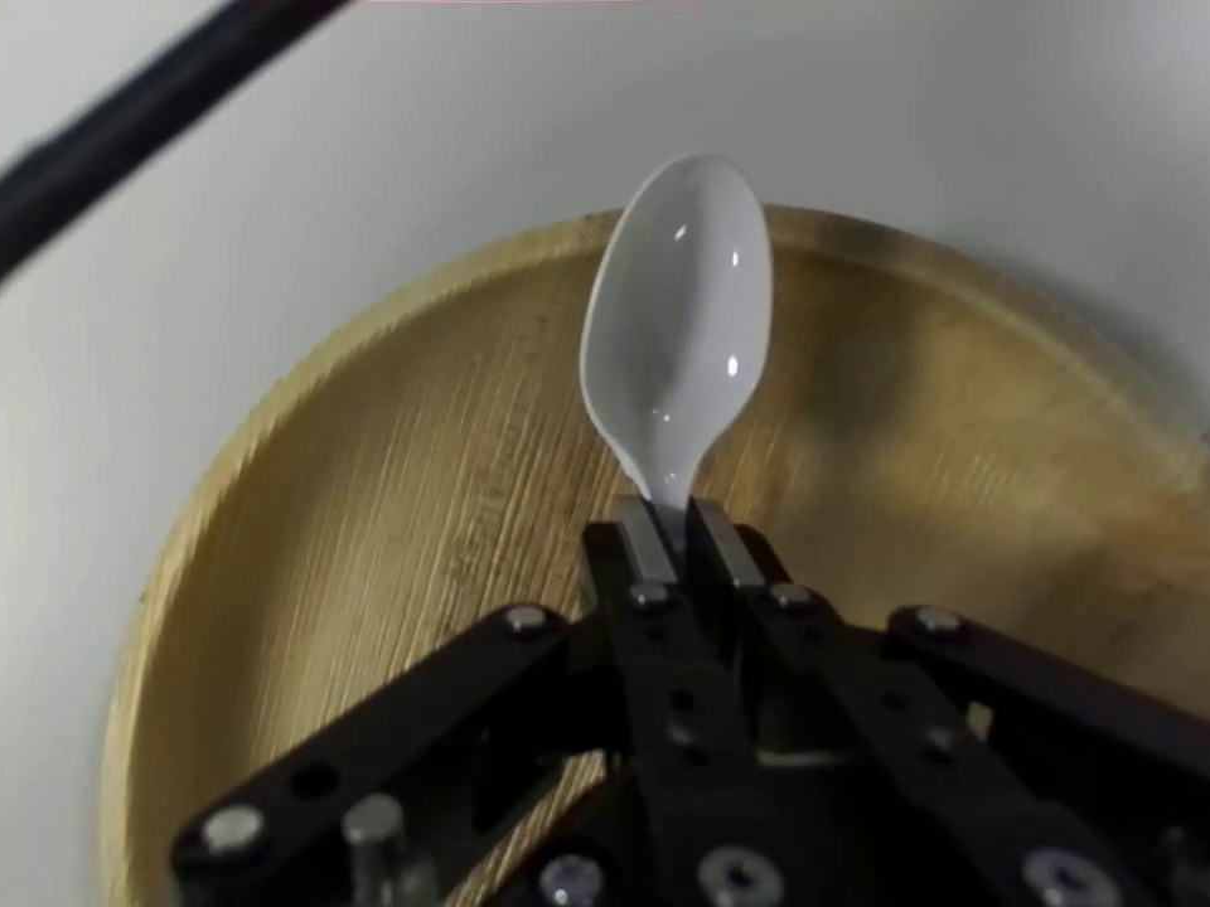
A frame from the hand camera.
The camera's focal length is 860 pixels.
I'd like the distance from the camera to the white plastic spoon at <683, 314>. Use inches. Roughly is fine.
roughly 7 inches
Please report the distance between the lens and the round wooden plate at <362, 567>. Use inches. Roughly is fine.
roughly 8 inches
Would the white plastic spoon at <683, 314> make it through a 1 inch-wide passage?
no
